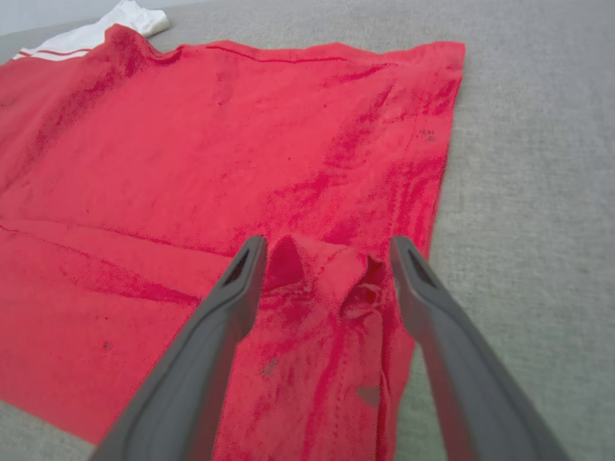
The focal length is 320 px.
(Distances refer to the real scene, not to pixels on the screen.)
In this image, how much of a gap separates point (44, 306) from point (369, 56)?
22.7 cm

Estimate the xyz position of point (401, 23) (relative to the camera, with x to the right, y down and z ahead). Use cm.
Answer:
(6.7, -15.0, 21.8)

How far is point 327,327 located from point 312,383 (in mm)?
20

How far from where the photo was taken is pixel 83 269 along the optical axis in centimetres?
15.5

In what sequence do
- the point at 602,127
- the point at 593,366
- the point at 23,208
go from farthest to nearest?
the point at 23,208, the point at 602,127, the point at 593,366

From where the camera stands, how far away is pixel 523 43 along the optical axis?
0.596 ft

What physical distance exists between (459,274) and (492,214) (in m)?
0.032

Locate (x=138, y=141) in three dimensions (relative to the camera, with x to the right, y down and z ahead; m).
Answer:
(-0.104, -0.055, 0.196)

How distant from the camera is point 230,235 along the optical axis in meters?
0.147

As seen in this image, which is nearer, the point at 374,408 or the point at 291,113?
the point at 374,408

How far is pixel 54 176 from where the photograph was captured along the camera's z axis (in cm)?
19.6

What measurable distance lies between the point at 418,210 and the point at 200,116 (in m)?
0.145

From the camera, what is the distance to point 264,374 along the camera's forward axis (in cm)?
11.7

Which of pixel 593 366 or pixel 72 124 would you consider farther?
pixel 72 124

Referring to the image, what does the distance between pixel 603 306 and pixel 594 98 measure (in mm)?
115

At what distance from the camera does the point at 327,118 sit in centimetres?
17.4

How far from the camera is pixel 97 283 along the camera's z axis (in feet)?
0.494

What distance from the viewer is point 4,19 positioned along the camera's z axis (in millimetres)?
630

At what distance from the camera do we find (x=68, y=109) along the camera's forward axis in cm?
22.1

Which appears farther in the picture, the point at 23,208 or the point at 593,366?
the point at 23,208

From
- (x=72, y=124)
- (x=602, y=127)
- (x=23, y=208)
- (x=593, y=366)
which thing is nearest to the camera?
(x=593, y=366)

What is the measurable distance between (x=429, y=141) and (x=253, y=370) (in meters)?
0.128

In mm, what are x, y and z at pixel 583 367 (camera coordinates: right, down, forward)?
(94, 47, 99)
